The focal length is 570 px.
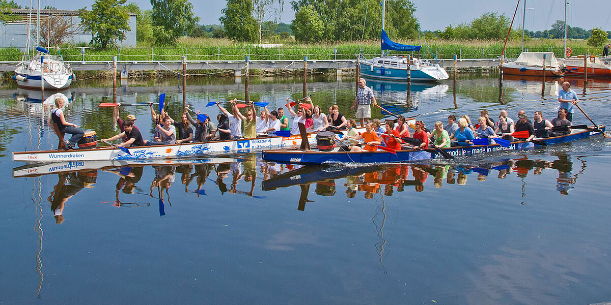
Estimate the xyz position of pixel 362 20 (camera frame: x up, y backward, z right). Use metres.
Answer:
(14.41, -61.56, 6.17)

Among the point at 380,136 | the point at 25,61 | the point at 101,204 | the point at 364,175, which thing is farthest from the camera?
the point at 25,61

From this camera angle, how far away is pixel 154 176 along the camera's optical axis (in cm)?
1360

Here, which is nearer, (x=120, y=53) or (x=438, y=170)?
(x=438, y=170)

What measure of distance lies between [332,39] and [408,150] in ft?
159

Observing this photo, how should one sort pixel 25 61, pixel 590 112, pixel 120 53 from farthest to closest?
pixel 120 53 → pixel 25 61 → pixel 590 112

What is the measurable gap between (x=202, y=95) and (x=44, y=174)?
20387 mm

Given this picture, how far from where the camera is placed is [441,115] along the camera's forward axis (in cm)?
2512

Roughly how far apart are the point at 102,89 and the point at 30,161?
2394 cm

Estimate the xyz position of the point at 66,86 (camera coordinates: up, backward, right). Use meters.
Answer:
(4.28, -36.75, -15.50)

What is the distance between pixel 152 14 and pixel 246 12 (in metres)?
8.82

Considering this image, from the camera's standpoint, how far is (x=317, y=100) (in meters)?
31.8

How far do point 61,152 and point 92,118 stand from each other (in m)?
9.96

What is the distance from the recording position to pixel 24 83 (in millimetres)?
35938

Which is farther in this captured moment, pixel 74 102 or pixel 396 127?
pixel 74 102

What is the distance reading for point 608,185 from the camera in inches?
487

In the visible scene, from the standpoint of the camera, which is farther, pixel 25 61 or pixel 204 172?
pixel 25 61

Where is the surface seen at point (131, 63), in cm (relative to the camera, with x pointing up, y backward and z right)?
(653, -4162, -1277)

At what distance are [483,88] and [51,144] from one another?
29.3 m

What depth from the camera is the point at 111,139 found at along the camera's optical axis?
49.7 feet

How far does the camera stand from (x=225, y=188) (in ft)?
41.2

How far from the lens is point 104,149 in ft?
48.5

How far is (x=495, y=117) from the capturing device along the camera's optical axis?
2456cm
